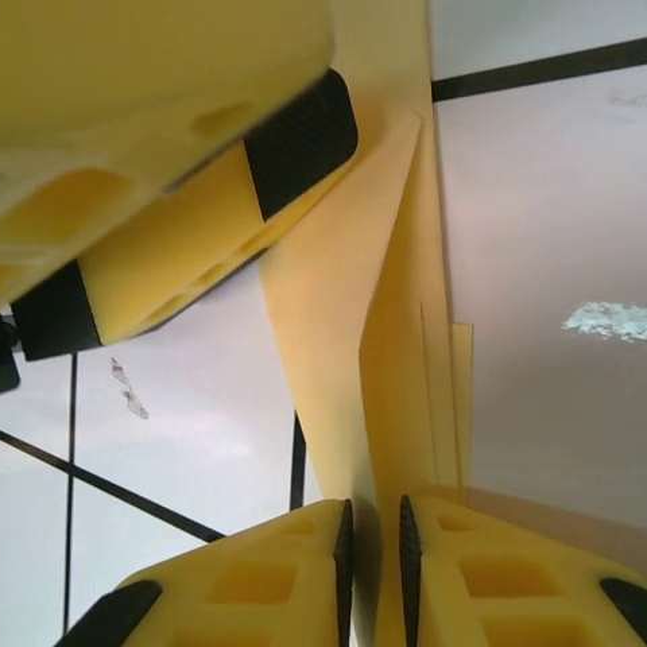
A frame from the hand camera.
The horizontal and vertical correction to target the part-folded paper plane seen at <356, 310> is zero centimetres to the left and three centimetres up.
